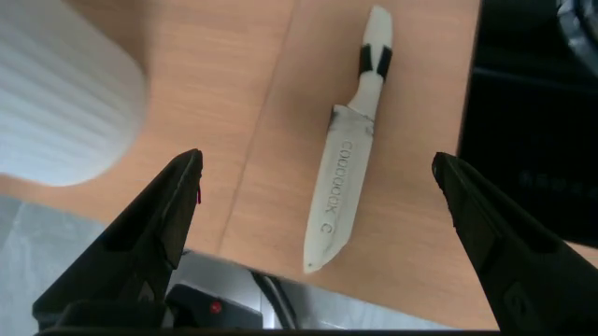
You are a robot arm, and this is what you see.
depth of the knife at column 350, row 177
Answer:
289 millimeters.
Find the distance between point column 215, row 217 and the camera.
Answer:
307 millimeters.
What is the distance between the camera and point column 58, row 153?
Answer:
264 millimeters.
What distance separates point column 15, row 119 from the camera?
Answer:
213 millimeters.
What's the range from the camera to point column 263, row 144?
Answer:
322 millimeters.
Of the two, point column 27, row 149 and point column 92, row 190, which is closest to the camera?
Answer:
Point column 27, row 149.
how far away is point column 384, row 154 from the camera in this shot
Answer:
307 millimeters.
